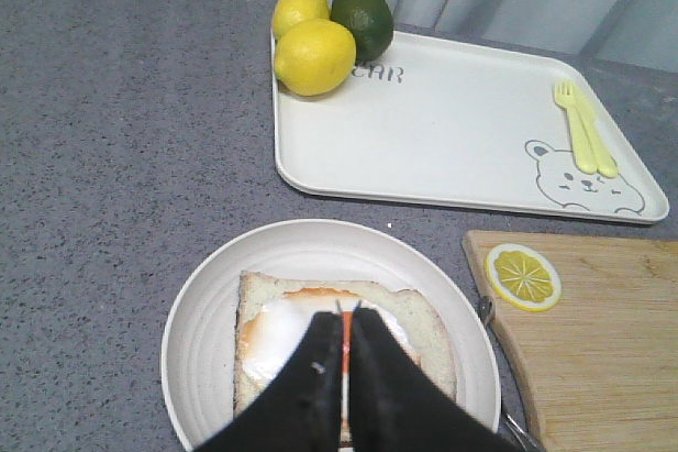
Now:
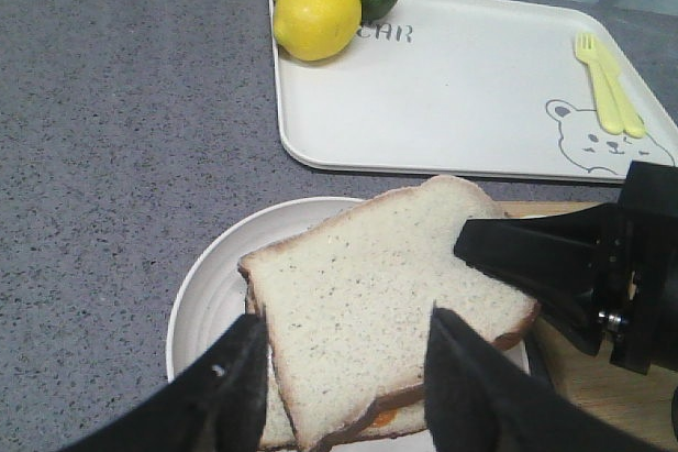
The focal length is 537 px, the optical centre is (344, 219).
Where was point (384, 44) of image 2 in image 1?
[376, 83]
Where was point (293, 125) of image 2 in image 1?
[289, 154]
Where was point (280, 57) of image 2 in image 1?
[279, 91]
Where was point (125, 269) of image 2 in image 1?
[125, 280]
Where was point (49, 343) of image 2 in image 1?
[50, 346]
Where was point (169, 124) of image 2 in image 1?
[172, 148]
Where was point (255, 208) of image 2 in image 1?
[249, 227]
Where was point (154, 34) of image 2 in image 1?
[162, 66]
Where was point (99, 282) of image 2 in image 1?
[99, 290]
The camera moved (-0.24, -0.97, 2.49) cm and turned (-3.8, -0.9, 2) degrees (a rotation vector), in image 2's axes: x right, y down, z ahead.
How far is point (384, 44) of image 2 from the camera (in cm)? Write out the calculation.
Same point in image 1: (376, 83)
Lens distortion: small
With the camera's turn undone = (376, 83) rotated by (3.8, 0.9, -2) degrees = (380, 43)
Parallax in x = 380 - 384 = -4 px, too small to triangulate
Depth ~ 52.5 cm
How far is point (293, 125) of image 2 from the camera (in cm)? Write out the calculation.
Same point in image 1: (289, 154)
Lens distortion: small
With the camera's turn undone = (289, 154) rotated by (3.8, 0.9, -2) degrees = (294, 119)
Parallax in y = 119 - 125 = -6 px, too small to triangulate
Depth ~ 42.9 cm
